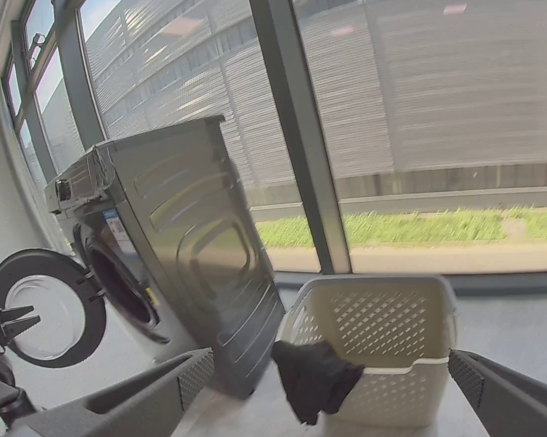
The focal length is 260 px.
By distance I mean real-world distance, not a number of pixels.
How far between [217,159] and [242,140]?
0.351 m

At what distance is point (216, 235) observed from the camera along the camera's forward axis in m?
0.721

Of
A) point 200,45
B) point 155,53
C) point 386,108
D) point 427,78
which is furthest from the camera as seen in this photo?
point 155,53

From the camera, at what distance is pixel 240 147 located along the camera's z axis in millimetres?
1078

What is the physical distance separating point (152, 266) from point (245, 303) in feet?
1.113

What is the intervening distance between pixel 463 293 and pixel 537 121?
2.228 ft

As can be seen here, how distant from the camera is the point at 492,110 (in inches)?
21.67

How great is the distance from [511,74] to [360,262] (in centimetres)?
90.5

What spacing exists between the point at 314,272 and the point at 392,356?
55.2 centimetres

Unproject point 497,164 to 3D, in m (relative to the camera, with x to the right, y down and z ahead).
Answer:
(0.693, -0.178, 0.606)

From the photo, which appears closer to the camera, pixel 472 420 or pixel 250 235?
pixel 472 420

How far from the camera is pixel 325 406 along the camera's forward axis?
17.93 inches

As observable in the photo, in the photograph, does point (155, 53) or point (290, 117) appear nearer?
point (290, 117)

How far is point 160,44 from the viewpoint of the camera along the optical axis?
41.73 inches

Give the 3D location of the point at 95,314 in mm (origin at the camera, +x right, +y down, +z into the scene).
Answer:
(-670, 343, 838)

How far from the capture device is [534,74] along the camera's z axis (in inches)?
17.14

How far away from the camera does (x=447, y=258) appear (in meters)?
0.843

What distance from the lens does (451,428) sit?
43.3 cm

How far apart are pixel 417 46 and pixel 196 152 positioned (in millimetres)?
699

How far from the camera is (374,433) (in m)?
0.517

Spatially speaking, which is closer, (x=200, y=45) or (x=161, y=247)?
(x=161, y=247)

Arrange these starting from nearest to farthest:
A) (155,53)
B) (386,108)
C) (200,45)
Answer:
(386,108), (200,45), (155,53)

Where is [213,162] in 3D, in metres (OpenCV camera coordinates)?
(-0.171, -0.157, 0.725)
